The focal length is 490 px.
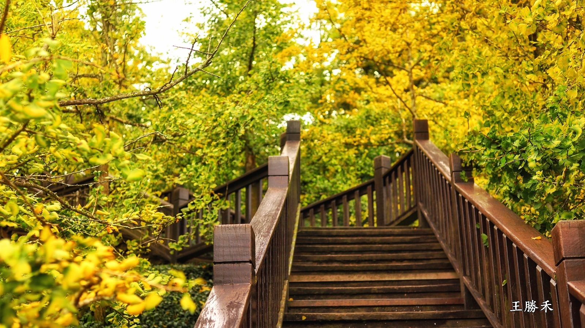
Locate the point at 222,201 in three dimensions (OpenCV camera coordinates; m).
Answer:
(-0.76, 0.41, 5.23)

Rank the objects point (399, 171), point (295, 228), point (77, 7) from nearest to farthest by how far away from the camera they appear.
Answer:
point (77, 7)
point (295, 228)
point (399, 171)

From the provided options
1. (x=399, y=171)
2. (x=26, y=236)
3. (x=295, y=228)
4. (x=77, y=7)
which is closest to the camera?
(x=26, y=236)

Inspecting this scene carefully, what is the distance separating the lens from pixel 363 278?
441 centimetres

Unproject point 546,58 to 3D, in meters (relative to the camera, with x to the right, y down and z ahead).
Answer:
(1.65, -0.68, 3.16)

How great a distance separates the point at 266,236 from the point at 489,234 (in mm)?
1533

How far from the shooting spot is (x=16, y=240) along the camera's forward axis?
93.4 inches

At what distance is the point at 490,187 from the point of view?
3.73m

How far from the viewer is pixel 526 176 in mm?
2992

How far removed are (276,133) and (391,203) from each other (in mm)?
2003

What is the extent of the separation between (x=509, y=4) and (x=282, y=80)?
2689mm

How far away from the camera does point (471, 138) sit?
362cm

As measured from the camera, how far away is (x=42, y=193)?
138 inches

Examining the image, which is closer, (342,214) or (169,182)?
(169,182)

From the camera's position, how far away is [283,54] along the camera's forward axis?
26.5ft

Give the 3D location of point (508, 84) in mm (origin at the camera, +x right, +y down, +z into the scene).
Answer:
(1568, -575, 3529)

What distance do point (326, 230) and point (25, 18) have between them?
3520 mm

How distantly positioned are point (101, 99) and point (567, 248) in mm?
2281

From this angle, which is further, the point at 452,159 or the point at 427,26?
the point at 427,26

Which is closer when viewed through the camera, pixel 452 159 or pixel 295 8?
pixel 452 159

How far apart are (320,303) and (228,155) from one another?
6.42 feet

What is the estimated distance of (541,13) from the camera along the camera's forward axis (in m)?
2.65

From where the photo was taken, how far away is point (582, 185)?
2748 mm
